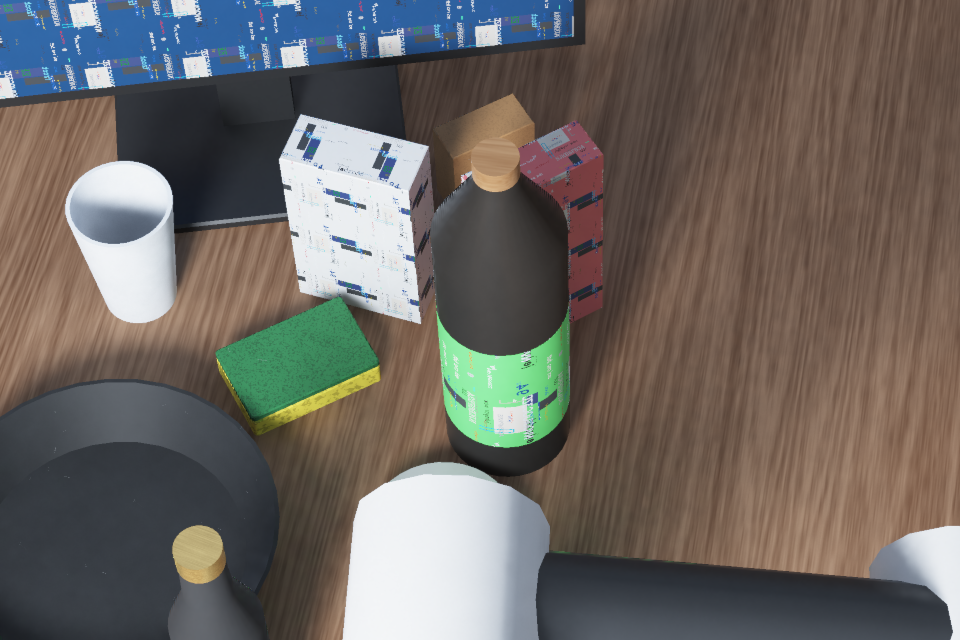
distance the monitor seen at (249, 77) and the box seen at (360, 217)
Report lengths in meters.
0.19 m.
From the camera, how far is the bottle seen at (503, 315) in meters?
1.69 m.
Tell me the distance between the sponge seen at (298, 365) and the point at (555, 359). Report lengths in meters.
0.22 m.
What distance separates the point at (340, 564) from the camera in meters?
1.82 m.
